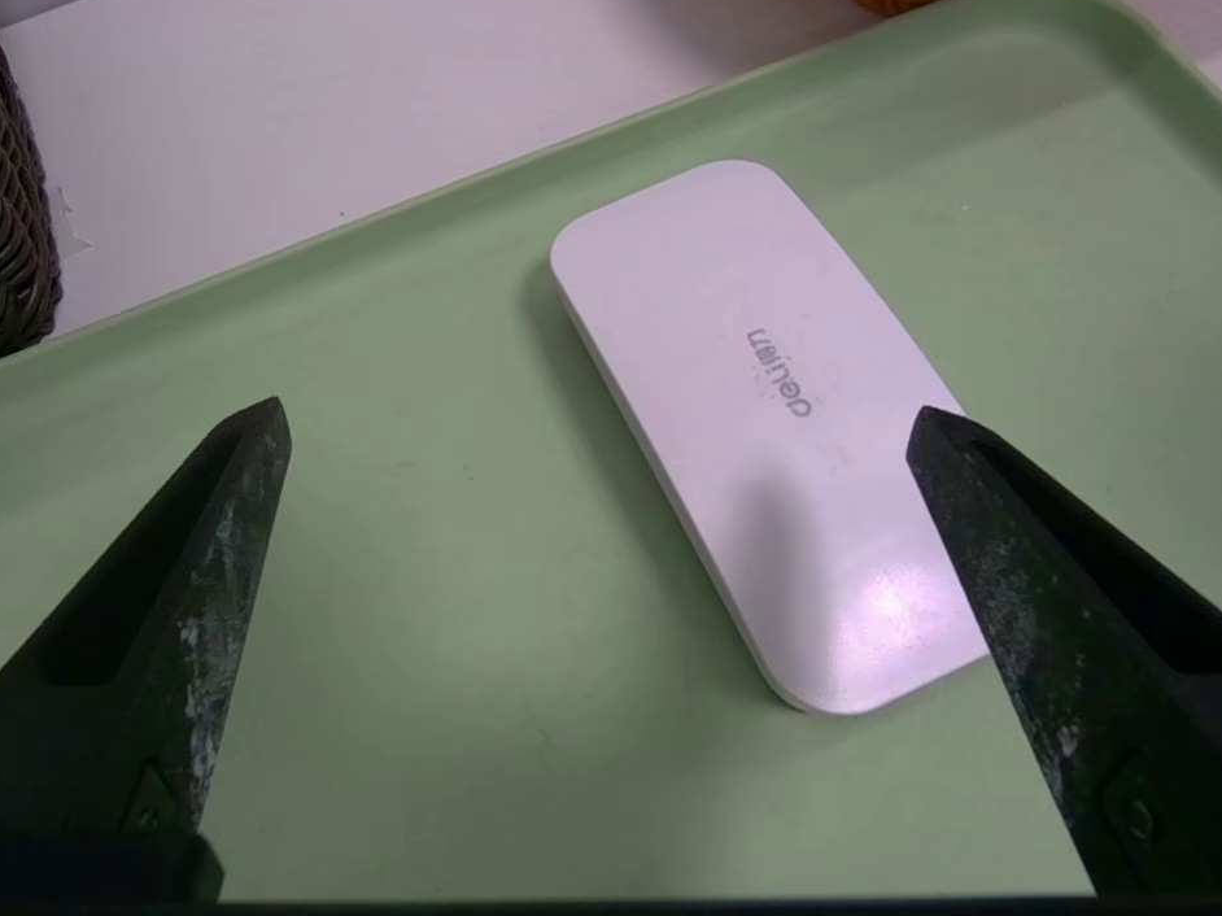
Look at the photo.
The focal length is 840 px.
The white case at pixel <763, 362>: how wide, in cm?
about 6.1 cm
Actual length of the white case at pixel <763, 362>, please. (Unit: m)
about 0.128 m
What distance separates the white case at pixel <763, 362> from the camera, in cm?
about 17.6 cm
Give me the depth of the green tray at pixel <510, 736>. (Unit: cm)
about 18.3 cm
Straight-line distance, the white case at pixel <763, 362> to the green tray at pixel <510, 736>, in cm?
about 9.7 cm
